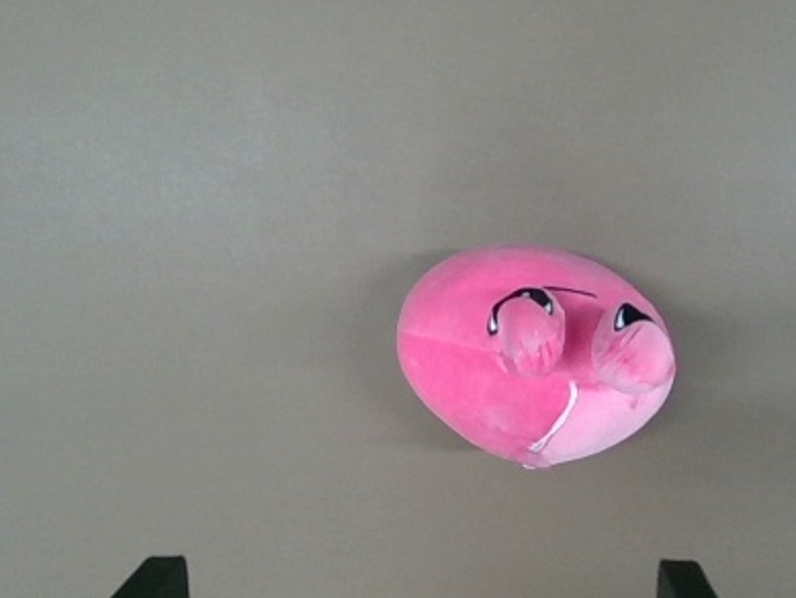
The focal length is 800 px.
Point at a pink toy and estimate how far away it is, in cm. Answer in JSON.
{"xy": [533, 349], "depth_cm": 43.4}
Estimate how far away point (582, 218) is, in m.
0.606
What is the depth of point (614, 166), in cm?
60.2
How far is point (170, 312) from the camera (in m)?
0.608
